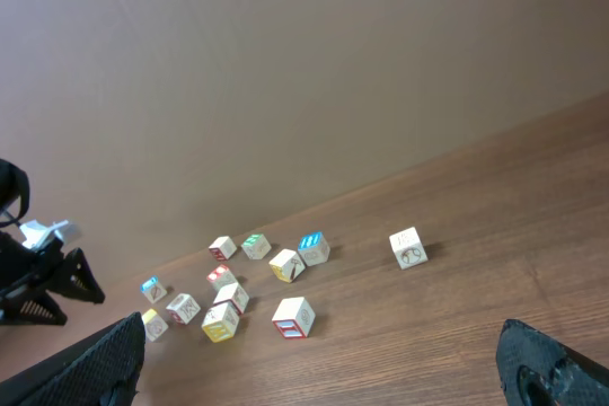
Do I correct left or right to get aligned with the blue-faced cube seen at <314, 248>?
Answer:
left
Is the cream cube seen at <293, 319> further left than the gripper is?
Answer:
yes
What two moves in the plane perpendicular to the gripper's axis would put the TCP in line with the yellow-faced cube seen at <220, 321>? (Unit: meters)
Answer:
0.119 meters to the left, then 0.231 meters down
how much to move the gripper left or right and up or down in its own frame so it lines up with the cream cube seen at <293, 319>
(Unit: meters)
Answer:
0.029 meters to the left, then 0.187 meters down
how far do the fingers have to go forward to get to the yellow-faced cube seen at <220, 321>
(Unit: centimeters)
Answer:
around 25.5 centimeters
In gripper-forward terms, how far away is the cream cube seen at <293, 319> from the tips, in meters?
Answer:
around 0.211 meters
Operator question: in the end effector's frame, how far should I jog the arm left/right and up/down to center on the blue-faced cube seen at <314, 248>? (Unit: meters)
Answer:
0.012 meters to the left, then 0.180 meters down
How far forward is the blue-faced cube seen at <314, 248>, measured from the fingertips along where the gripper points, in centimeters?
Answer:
around 33.4 centimeters
